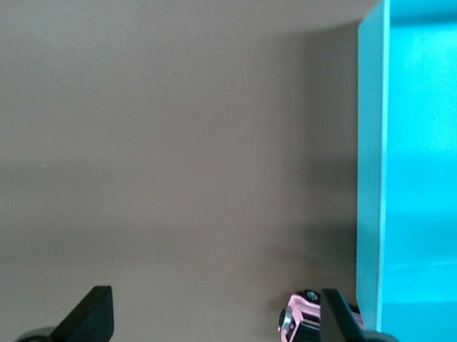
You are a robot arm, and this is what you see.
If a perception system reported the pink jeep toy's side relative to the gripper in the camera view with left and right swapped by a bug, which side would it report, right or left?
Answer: left
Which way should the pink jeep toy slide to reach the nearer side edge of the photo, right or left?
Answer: right
